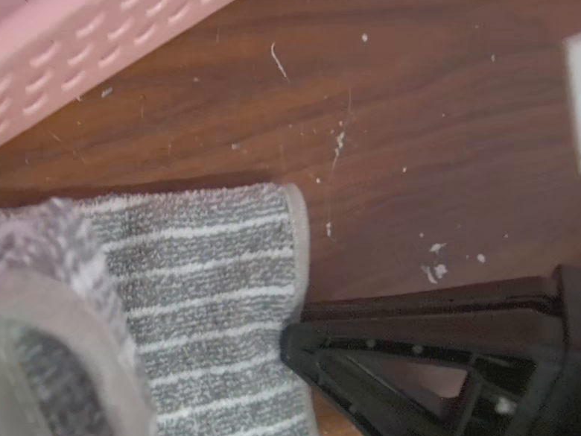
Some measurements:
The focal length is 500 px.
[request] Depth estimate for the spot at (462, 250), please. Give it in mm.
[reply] About 261 mm
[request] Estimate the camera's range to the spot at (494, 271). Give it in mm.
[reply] About 270 mm
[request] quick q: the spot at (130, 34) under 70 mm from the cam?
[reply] No
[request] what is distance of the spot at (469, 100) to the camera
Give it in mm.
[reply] About 274 mm
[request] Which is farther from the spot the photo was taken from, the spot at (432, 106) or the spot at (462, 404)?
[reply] The spot at (432, 106)
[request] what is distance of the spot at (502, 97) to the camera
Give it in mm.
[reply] About 286 mm
